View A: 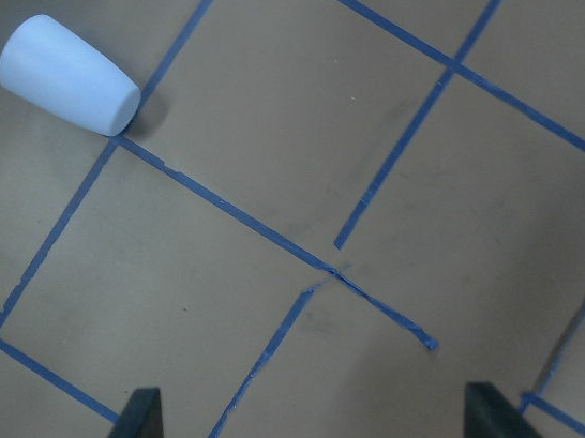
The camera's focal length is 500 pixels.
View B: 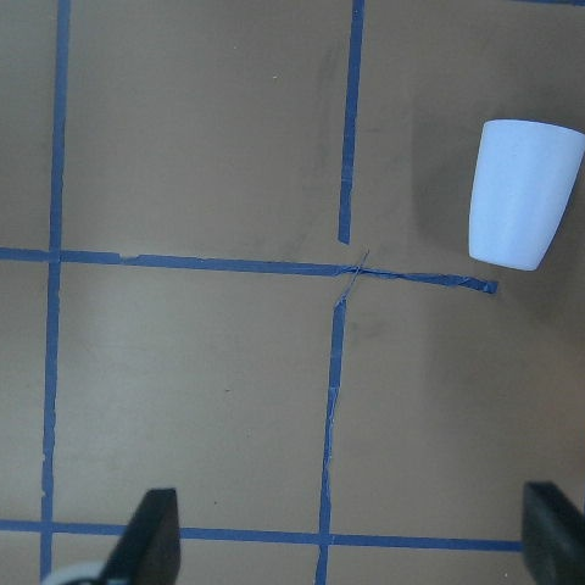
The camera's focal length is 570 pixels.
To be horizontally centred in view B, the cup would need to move left.
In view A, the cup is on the left.
